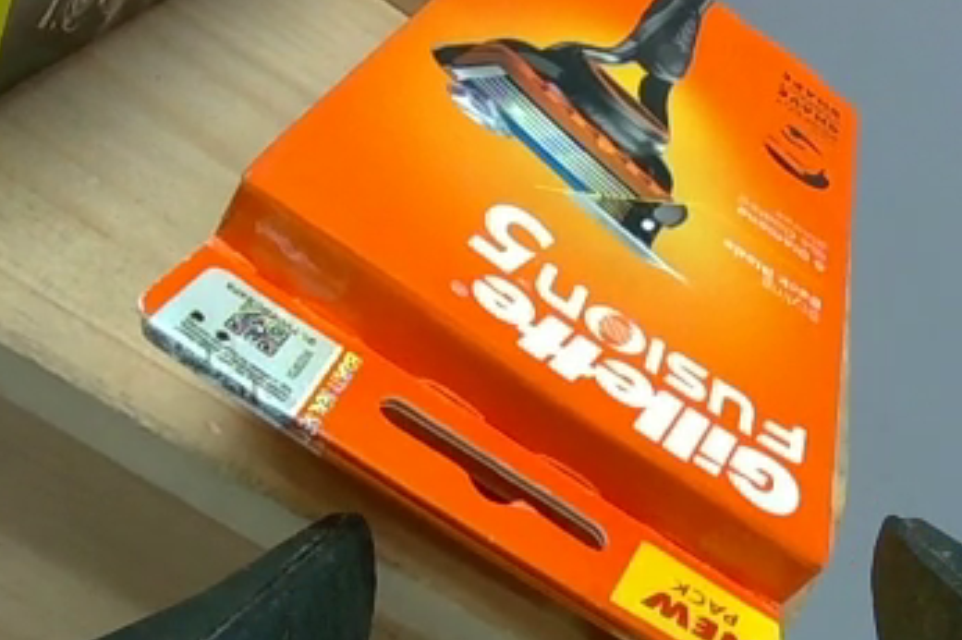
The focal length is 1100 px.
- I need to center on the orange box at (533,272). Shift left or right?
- Left
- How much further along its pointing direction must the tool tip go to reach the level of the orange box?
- 0.039 m
